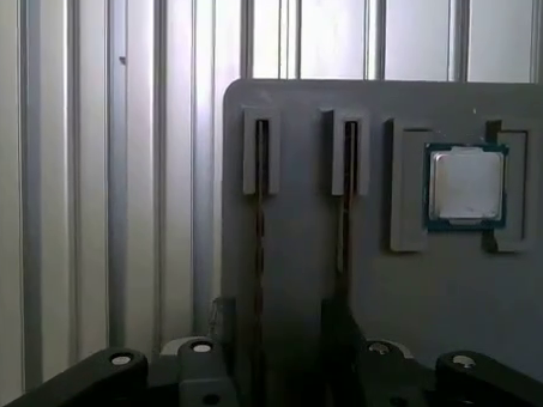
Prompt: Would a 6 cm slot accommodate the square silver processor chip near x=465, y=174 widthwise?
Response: yes

